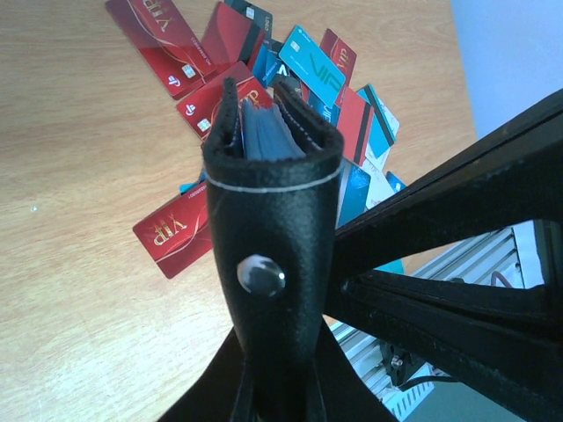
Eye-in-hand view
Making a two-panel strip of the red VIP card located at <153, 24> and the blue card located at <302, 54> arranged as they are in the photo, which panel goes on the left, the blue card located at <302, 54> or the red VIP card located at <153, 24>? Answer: The red VIP card
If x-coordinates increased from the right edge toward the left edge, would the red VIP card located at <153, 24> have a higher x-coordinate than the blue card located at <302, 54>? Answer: Yes
